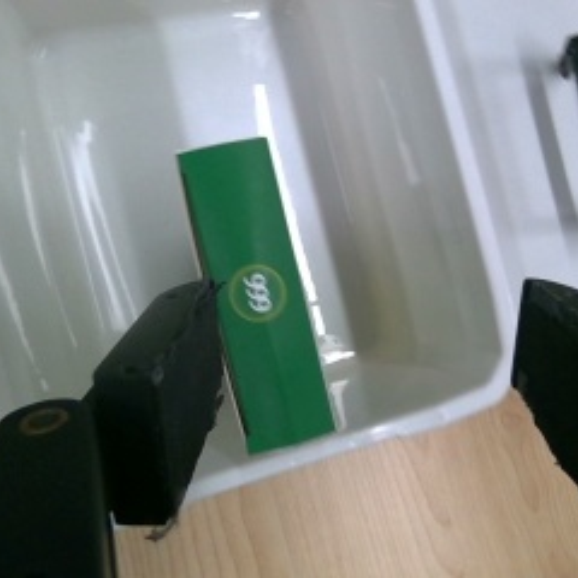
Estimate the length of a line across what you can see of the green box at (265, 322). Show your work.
Real span ≈ 9.2 cm
Edge pixels: (221, 142), (296, 443)
Apparent span = √((296 - 221)² + (443 - 142)²) = 310 px
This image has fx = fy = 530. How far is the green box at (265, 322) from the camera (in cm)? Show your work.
Depth = focal length · real span / apparent span = 530 · 9.2 / 310 = 15.7 cm
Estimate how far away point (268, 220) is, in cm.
15.5
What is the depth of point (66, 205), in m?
0.279
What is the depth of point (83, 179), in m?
0.282
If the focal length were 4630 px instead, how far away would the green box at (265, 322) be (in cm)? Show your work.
Depth = focal length · real span / apparent span = 4630 · 9.2 / 310 = 137.4 cm
